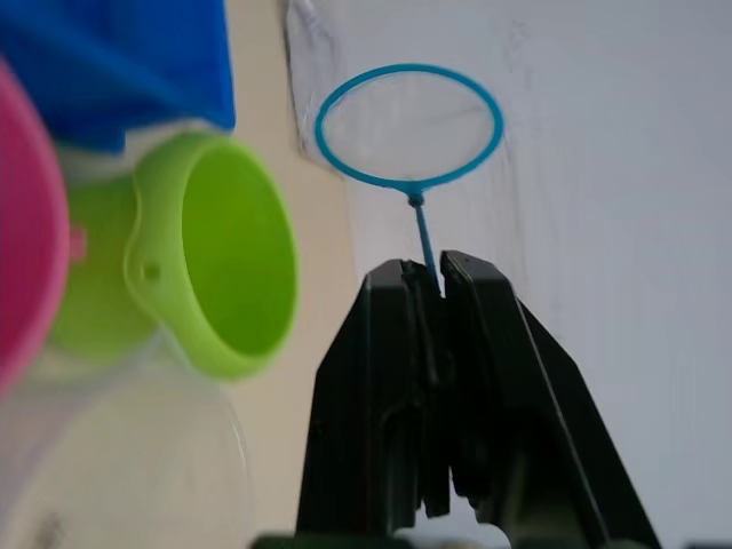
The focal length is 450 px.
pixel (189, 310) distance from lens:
17.8 centimetres
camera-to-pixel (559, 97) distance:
57.2 centimetres
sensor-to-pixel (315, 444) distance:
6.0 centimetres
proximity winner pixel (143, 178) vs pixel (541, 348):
Pixel (541, 348)
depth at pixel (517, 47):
58.8 centimetres
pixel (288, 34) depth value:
56.6 centimetres
